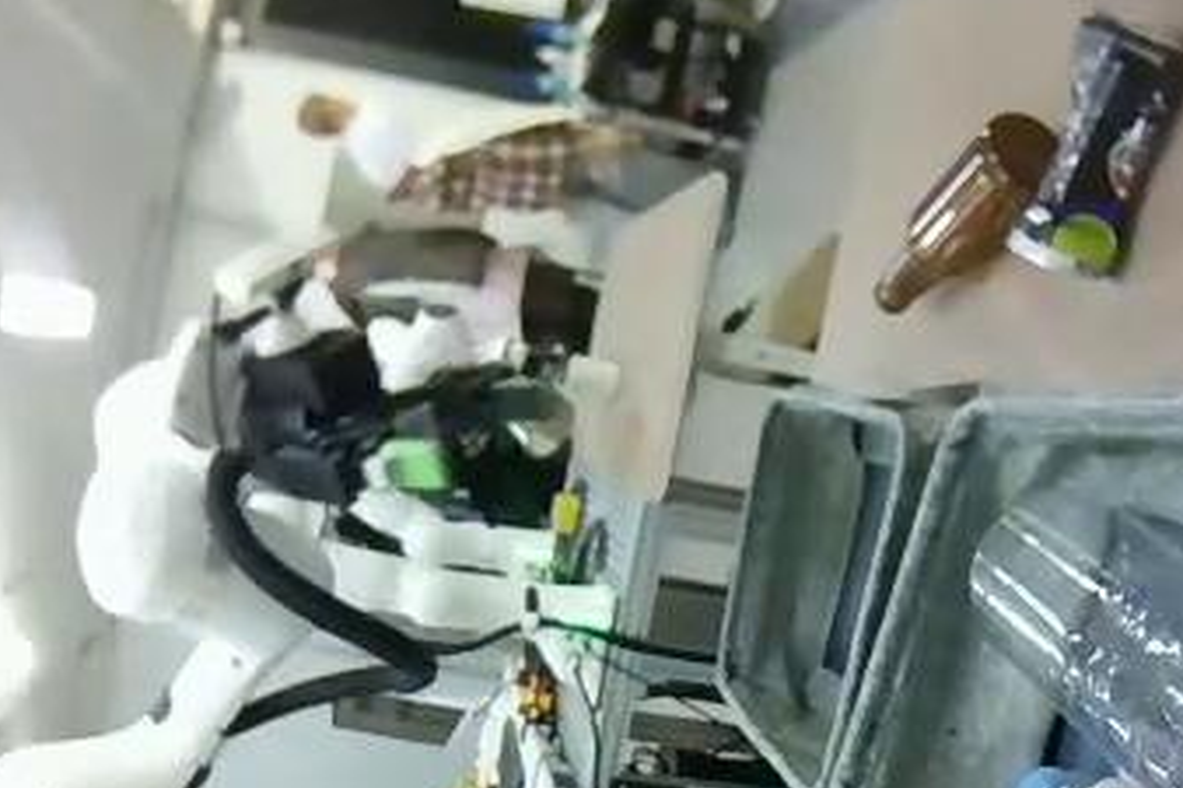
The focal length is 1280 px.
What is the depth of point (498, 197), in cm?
396.7
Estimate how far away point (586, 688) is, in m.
2.255
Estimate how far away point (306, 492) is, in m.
0.703
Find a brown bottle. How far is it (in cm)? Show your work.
Position in the image: (957, 232)
Endpoints: (932, 193), (1002, 246)
Size in the image = √((1002 - 932)² + (246 - 193)²) = 88 px
Real size ≈ 5.2 cm
Distance from the camera = focal length × real size / size in the image = 1280 × 5.2 / 88 = 75.6 cm
